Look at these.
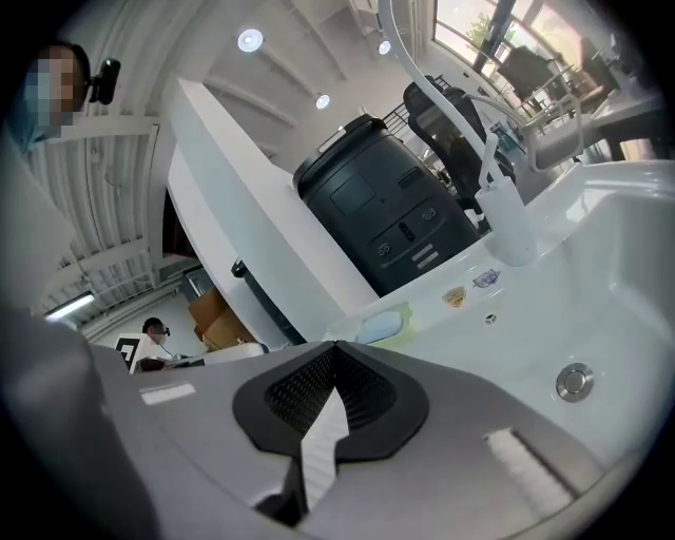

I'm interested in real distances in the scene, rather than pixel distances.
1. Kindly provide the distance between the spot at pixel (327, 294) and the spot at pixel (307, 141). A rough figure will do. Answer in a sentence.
That's roughly 568 centimetres.
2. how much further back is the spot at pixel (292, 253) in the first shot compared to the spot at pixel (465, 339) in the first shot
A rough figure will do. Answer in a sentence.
The gap is 23 centimetres.
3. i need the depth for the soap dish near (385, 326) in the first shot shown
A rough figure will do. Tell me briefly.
27 centimetres from the camera.
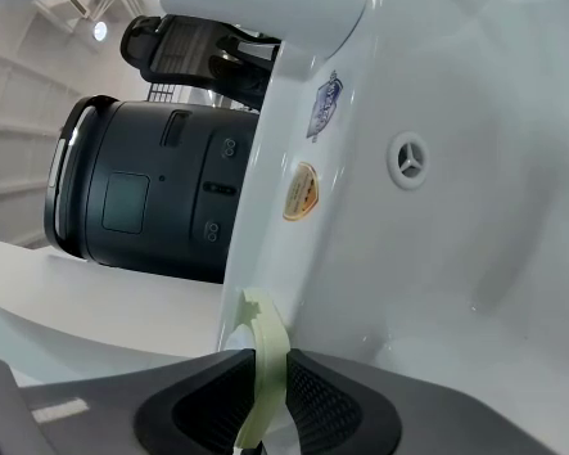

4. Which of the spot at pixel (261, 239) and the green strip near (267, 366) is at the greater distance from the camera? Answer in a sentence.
The spot at pixel (261, 239) is farther.
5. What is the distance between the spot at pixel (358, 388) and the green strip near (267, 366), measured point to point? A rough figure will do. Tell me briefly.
Best guess: 5 centimetres.
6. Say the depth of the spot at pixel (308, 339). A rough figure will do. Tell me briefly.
Estimated at 9 centimetres.
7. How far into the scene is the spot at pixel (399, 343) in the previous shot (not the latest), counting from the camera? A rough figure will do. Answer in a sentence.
It's 23 centimetres away.
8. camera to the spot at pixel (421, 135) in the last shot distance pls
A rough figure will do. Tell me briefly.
Somewhere near 8 centimetres.
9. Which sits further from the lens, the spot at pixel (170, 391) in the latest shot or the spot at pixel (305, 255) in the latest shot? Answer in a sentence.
That would be the spot at pixel (305, 255) in the latest shot.
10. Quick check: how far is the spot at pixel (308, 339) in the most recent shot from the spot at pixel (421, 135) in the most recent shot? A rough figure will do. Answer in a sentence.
It's about 12 centimetres.
